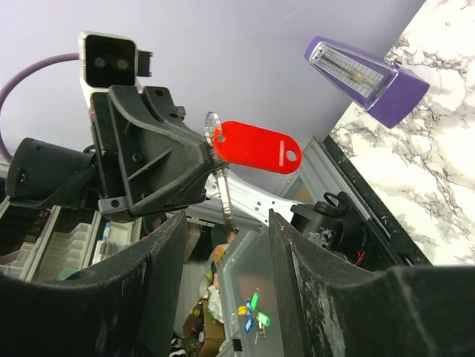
<question>Looking at the red tag at 243,144, how wide is it? A rough figure will do.</question>
<answer>2 centimeters.</answer>
<question>Tell me which of the red tag at 243,144 and the purple metronome at 388,91 is more distant from the lens.</question>
<answer>The purple metronome.</answer>
<question>Estimate the actual length of the purple metronome at 388,91. A rough figure will do.</question>
<answer>21 centimeters.</answer>
<question>The red tag at 243,144, length end to end? A rough figure will do.</question>
<answer>4 centimeters.</answer>
